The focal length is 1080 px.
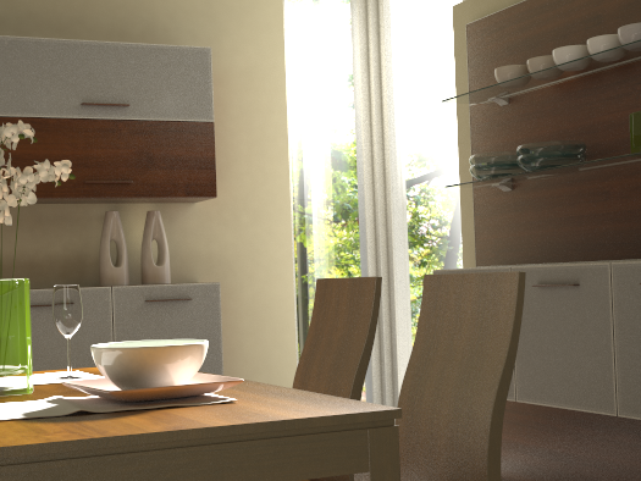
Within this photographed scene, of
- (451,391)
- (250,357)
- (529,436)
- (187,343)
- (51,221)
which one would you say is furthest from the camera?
(250,357)

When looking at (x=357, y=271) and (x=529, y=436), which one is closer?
(x=529, y=436)

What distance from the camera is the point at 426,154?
20.1 ft

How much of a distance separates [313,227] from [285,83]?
852 mm

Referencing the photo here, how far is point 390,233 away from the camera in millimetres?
6464

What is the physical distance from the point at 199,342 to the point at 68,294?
0.67 metres

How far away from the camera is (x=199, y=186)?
5.58 metres

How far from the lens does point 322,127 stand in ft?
21.1

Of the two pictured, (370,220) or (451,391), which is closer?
(451,391)

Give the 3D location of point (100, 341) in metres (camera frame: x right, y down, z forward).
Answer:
(-1.09, 0.50, 5.31)

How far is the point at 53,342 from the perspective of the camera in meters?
5.21

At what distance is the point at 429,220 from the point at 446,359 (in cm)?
370

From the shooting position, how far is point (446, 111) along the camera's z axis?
19.4ft

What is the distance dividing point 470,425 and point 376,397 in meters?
4.22

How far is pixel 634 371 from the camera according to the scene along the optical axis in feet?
12.9

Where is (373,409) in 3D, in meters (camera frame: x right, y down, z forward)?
(0.09, 0.29, 1.86)

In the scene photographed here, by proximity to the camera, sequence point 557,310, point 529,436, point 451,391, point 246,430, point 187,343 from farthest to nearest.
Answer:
point 529,436 > point 557,310 > point 451,391 > point 187,343 > point 246,430

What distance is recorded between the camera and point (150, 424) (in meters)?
1.76

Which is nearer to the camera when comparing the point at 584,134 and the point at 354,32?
the point at 584,134

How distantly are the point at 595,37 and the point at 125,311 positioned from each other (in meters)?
2.59

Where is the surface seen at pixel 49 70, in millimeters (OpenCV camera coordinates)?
(-1326, -833, 5264)

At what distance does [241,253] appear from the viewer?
6026 millimetres

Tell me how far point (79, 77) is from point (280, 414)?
3.84 m
